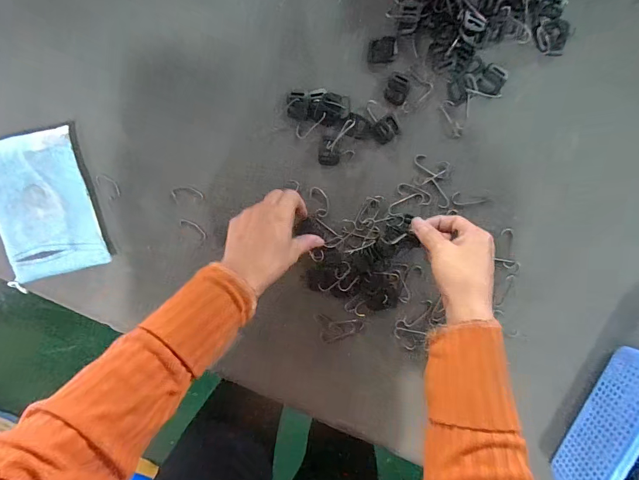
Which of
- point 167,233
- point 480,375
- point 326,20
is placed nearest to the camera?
point 480,375

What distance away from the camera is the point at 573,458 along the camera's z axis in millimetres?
433

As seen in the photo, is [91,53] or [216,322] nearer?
[216,322]

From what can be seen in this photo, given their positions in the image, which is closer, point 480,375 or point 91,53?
point 480,375

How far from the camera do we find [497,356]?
0.284 metres

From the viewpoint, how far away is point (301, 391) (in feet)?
1.552

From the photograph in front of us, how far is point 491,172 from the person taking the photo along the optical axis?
0.424 m

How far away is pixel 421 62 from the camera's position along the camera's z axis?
39.8 centimetres

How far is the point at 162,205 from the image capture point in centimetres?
43.6

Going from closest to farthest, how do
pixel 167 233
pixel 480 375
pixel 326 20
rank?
pixel 480 375, pixel 326 20, pixel 167 233

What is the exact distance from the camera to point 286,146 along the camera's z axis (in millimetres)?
418

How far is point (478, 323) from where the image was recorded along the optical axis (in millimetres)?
293

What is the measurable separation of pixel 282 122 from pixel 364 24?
139 mm

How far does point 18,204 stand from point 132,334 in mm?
271

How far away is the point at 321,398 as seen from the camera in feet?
1.537

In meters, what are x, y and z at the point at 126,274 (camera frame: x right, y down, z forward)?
(-0.242, 0.043, 0.446)

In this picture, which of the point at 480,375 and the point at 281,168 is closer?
the point at 480,375

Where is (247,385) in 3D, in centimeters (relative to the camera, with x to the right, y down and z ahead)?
(-9.5, 19.2, 47.2)

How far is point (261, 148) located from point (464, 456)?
35.5cm

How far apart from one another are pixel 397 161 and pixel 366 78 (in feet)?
0.326

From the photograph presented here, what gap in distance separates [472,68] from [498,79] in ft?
0.104

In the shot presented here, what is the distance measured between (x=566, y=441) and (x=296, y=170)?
1.578 feet

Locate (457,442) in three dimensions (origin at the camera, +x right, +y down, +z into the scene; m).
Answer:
(0.106, 0.155, 0.273)
